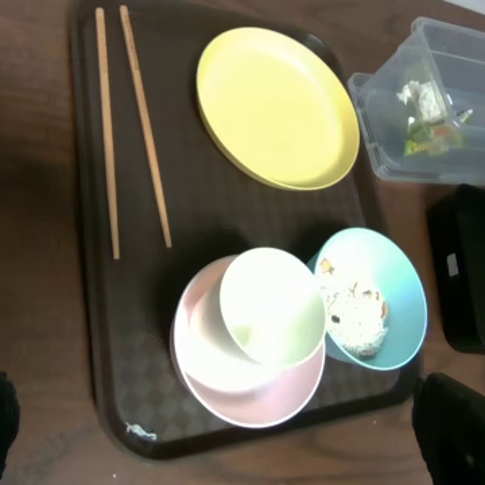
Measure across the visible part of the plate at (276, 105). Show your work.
Real size ≈ 18.5 cm
Opposite edges: (209, 43), (342, 177)
Apparent size = √((342 - 209)² + (177 - 43)²) = 189 px
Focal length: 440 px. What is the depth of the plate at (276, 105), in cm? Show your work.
Distance = focal length · real size / apparent size = 440 · 18.5 / 189 = 43.1 cm
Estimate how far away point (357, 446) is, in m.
0.371
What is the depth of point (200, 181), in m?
0.384
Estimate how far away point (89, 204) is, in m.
0.337
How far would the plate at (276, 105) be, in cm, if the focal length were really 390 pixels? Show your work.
Distance = focal length · real size / apparent size = 390 · 18.5 / 189 = 38.2 cm
